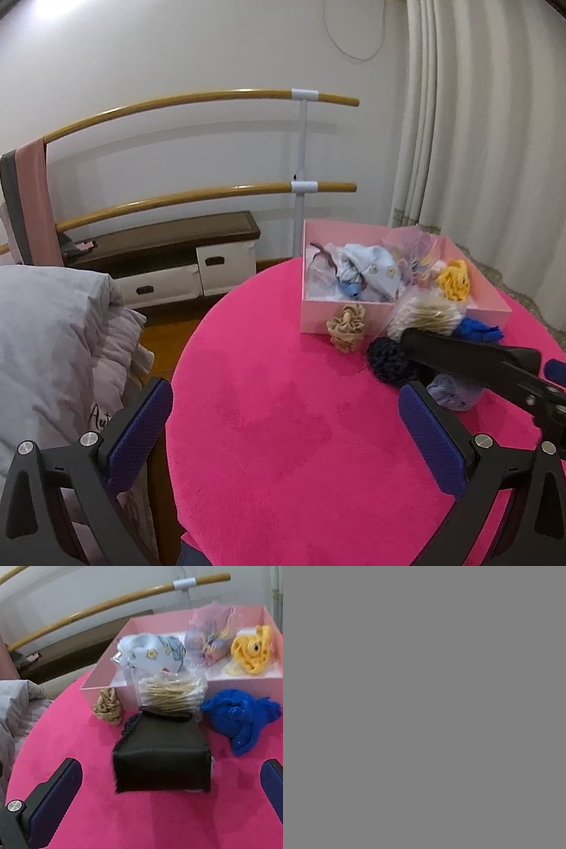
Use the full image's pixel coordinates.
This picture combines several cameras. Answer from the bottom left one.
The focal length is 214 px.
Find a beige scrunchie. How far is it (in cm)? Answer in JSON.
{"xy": [108, 707], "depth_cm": 25.9}
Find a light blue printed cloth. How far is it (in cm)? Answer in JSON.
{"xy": [155, 654], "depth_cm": 28.3}
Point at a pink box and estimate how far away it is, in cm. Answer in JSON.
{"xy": [259, 685], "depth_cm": 22.7}
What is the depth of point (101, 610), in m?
1.15
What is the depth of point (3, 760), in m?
0.41
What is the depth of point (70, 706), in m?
0.34
